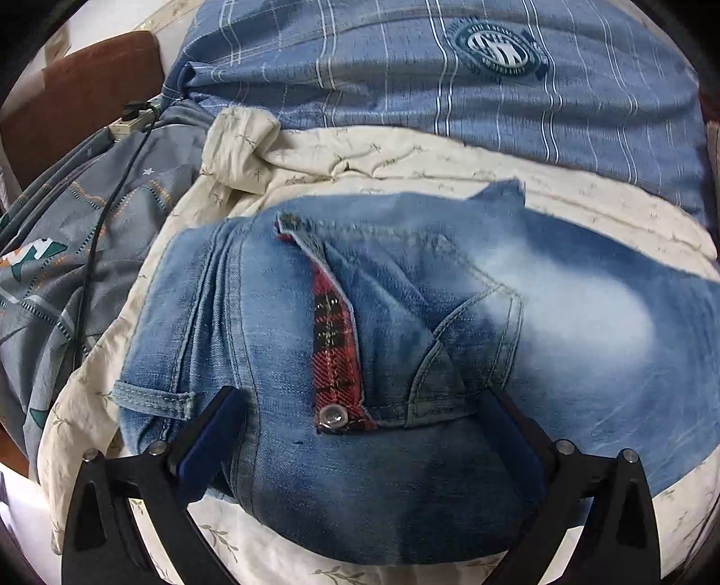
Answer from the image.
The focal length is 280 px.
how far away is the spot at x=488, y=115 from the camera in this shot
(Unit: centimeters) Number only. 26.7
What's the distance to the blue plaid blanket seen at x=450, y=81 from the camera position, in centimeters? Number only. 25.0
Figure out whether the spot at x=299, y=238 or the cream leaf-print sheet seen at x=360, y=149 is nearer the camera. spot at x=299, y=238
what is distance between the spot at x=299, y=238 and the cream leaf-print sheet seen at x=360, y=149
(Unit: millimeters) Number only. 247
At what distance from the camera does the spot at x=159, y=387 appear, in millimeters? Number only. 100
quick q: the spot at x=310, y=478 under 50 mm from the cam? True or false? false
